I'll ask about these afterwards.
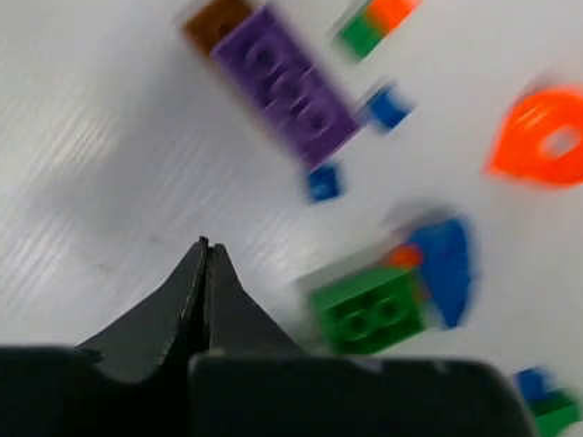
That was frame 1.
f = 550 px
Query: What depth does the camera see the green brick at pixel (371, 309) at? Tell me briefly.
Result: Depth: 26.0 cm.
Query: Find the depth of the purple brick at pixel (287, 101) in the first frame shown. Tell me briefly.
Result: 22.4 cm.
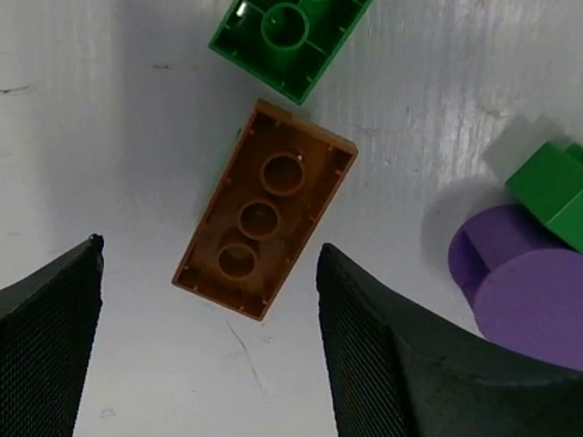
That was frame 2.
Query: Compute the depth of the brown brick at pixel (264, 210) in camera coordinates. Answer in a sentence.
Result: The camera is 16.7 cm from the brown brick at pixel (264, 210).
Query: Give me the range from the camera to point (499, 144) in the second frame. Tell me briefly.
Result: Close to 18.7 cm.
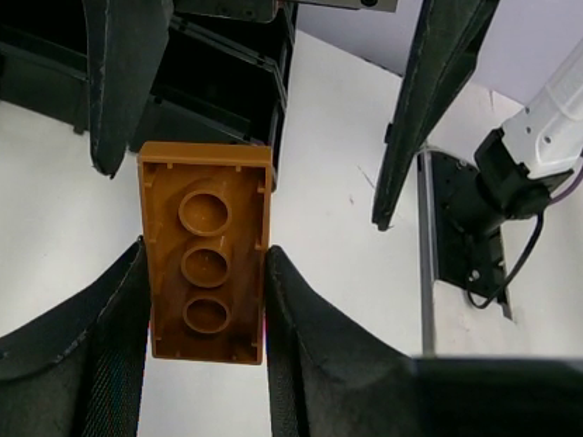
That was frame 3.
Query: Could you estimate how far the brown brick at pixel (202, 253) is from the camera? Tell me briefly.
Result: Roughly 14.0 cm.
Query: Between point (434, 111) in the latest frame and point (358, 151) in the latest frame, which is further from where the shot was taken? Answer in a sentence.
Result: Point (358, 151) in the latest frame is the farther one.
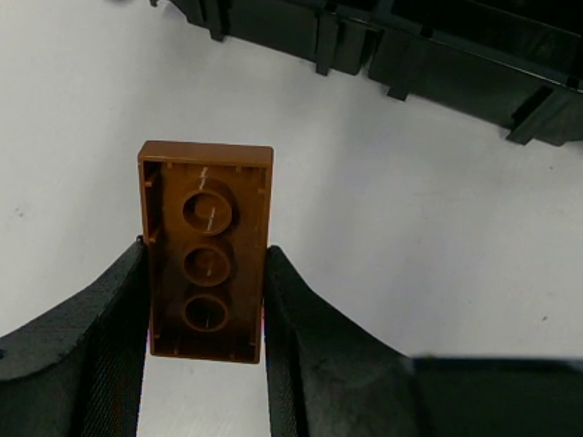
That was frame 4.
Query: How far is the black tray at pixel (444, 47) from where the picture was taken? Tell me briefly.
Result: Roughly 34.2 cm from the viewpoint.
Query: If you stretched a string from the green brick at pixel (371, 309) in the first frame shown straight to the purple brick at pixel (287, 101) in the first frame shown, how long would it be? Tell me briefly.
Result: Approximately 10.4 cm.
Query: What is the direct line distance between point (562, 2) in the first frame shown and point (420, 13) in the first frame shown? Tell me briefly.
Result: Close to 7.6 cm.
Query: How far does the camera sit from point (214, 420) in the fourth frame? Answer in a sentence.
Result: The depth is 34.7 cm.
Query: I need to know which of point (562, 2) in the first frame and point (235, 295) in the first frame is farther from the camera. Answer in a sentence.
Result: Point (562, 2) in the first frame sits farther back.
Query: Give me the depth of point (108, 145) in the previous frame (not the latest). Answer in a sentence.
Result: The depth is 16.3 cm.
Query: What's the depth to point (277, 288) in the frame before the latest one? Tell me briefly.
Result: Close to 11.2 cm.
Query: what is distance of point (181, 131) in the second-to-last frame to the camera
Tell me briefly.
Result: 50.7 cm.
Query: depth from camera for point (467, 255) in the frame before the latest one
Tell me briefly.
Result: 66.4 cm or so.
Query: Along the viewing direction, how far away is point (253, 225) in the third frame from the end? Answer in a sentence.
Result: It's about 16.8 cm away.
